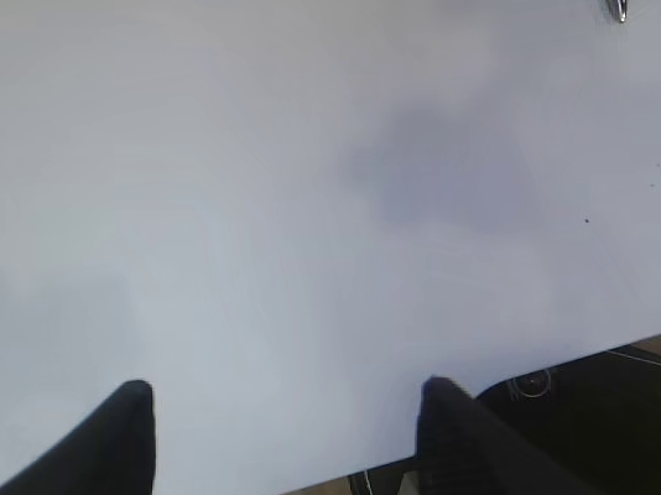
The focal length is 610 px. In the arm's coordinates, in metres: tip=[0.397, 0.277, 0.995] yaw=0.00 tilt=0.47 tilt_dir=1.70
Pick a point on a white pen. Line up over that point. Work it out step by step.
White pen: pixel (618, 12)
Going straight down, the gripper lands at: (305, 357)
Offset right in the picture ≈ 0.174 m
Offset up in the picture ≈ 0.194 m
Picture right, in the arm's axes = (cos(yaw), sin(yaw)) = (cos(0.00), sin(0.00)) = (1.000, 0.000)
Picture up, in the arm's axes = (-sin(yaw), cos(yaw)) = (0.000, 1.000)
Move = offset right × picture right + offset up × picture up = 0.174 × (1.000, 0.000) + 0.194 × (0.000, 1.000) = (0.174, 0.194) m
New position = tip + move = (0.397, 0.277) + (0.174, 0.194) = (0.571, 0.471) m
Distance to move = √(0.174² + 0.194²) = 0.261 m
Already lined up (within 0.02 m)? 0.261 ≥ 0.02, so no
